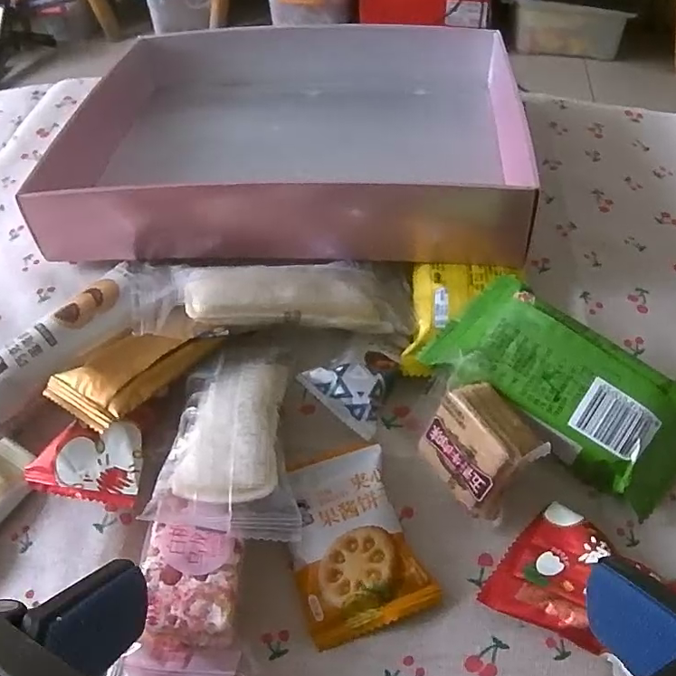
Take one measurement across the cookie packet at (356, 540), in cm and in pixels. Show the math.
Real size ≈ 4.3 cm
Edges: (294, 567), (399, 522)
Size in the image = √((399 − 294)² + (567 − 522)²) = 114 px
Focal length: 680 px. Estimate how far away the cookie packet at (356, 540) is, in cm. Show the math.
Depth = focal length × real size / size in the image = 680 × 4.3 / 114 = 25.6 cm
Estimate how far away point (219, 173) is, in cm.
37.4
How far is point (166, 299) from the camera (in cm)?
28.0
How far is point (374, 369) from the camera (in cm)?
28.5
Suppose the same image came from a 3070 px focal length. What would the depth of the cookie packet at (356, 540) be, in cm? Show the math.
Depth = focal length × real size / size in the image = 3070 × 4.3 / 114 = 115.8 cm
